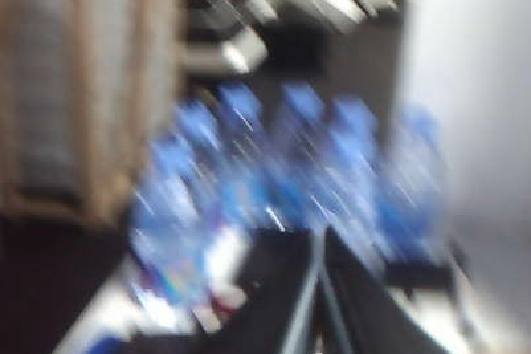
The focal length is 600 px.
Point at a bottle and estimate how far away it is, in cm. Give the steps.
Pixel: (413, 190)
Edge pixels: (380, 184), (444, 184)
Span in the image = 444 - 380 = 64 px
True span ≈ 6.9 cm
Depth = focal length · true span / span in the image = 600 · 6.9 / 64 = 64.7 cm
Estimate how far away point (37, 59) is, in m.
1.844
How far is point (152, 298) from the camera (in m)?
0.571
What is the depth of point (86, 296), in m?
1.686
